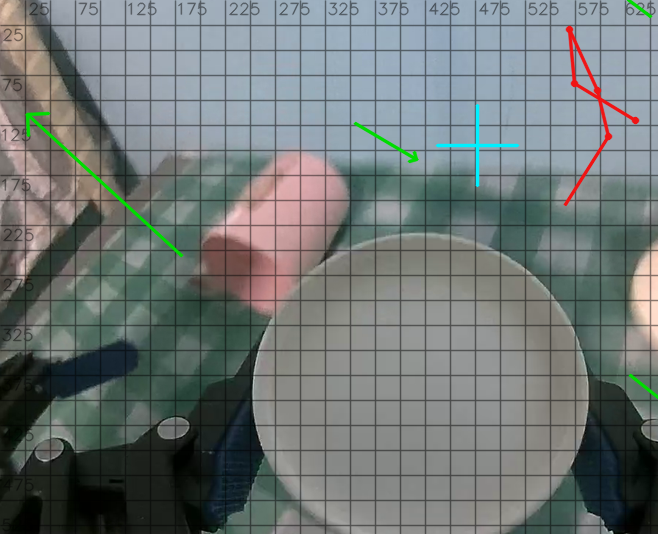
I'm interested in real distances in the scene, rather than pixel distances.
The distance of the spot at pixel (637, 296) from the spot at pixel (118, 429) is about 33.7 centimeters.
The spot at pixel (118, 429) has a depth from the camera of 28.0 centimeters.
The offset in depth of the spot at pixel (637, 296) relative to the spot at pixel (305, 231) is -8.5 centimeters.
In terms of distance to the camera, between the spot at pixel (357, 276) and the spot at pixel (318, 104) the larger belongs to the spot at pixel (318, 104).
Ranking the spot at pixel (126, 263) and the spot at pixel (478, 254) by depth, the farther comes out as the spot at pixel (126, 263).
